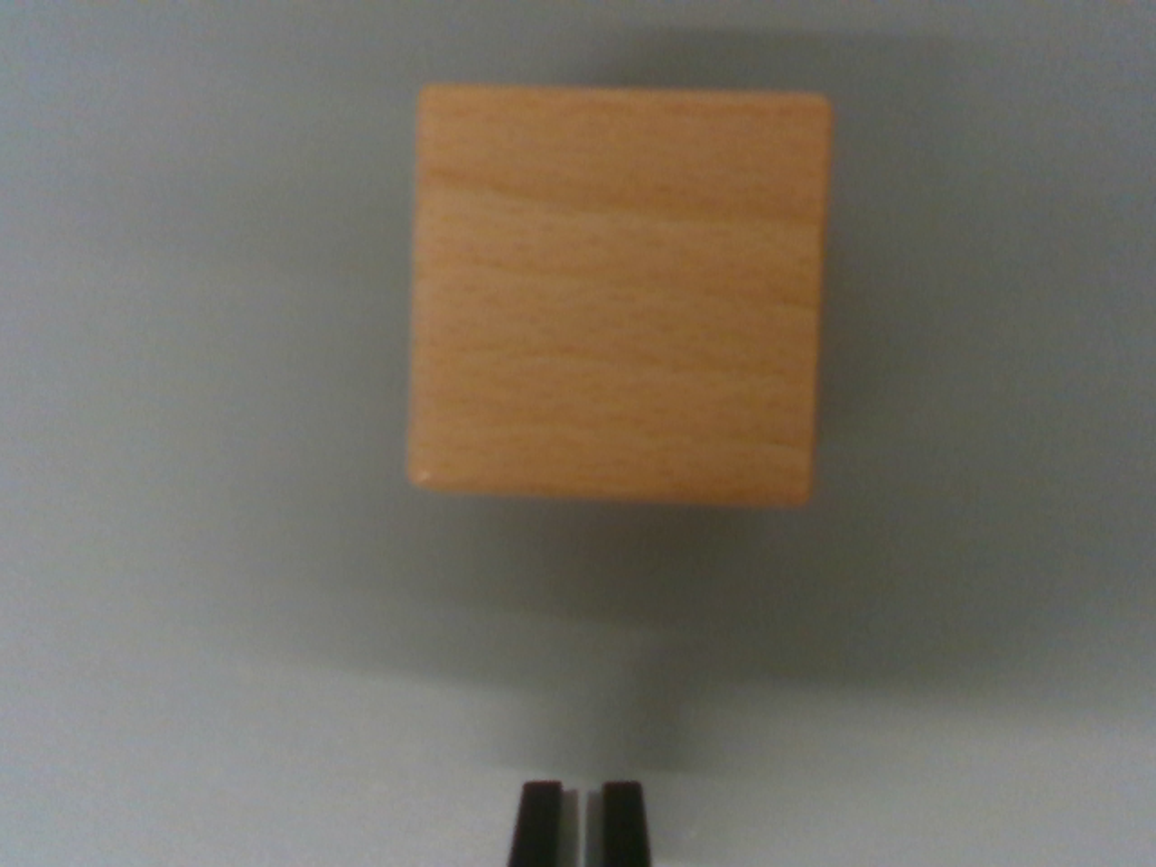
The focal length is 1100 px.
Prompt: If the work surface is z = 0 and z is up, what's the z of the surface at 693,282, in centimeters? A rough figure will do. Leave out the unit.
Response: 4

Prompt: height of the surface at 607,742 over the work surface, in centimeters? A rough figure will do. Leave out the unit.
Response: 0

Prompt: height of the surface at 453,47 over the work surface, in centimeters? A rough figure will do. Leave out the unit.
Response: 0

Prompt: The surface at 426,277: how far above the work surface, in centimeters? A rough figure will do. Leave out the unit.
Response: 4

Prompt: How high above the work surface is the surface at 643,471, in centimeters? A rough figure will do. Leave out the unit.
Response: 4

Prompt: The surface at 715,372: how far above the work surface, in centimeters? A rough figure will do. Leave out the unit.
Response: 4

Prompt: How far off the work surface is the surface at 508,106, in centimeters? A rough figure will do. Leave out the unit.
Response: 4

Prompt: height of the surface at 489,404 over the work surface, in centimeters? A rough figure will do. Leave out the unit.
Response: 4

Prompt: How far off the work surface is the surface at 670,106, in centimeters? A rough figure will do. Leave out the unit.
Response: 4

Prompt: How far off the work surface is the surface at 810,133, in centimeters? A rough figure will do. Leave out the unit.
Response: 4

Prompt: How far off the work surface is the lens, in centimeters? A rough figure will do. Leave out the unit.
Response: 16

